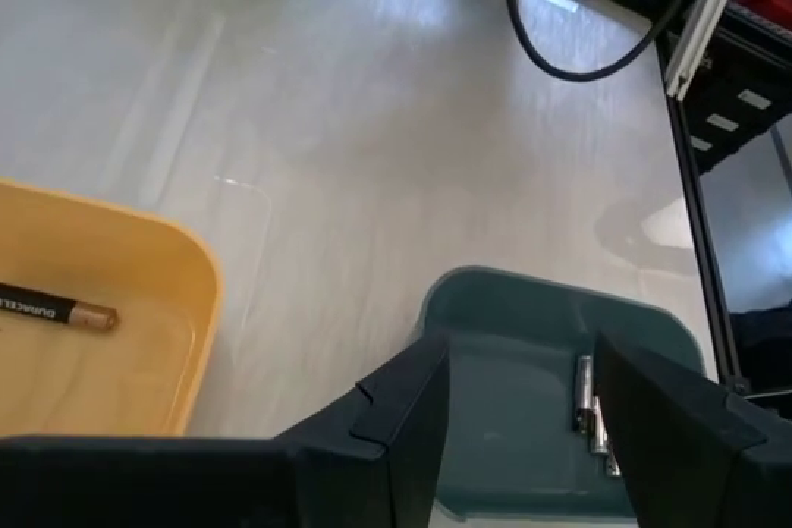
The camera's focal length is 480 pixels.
1. Q: in the gripper's frame, how should the end effector translate to align with the small orange plastic tray at pixel (84, 382)? Report lengths in mm. Count right and down as positive.
-162, +51
2. Based on this wrist cam shot, is the green tray at pixel (521, 321) left of where the TCP is now? Return a boolean.
false
3. Advance the TCP 80 millimeters along its approach direction: would it remain short of the green tray at pixel (521, 321)? Return a boolean.
true
